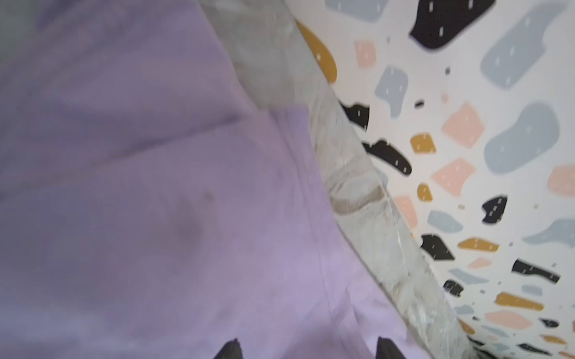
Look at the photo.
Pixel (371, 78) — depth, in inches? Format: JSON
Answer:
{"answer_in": 8.0}
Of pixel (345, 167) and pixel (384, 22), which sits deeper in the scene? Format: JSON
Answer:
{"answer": "pixel (345, 167)"}
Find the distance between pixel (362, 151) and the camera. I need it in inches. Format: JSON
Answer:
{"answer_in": 8.8}
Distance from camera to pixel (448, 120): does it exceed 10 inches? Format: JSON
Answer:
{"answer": false}
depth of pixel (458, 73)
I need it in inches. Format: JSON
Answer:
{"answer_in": 6.6}
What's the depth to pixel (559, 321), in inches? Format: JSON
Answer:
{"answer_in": 11.2}
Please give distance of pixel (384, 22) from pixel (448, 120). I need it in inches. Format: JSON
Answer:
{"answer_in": 3.2}
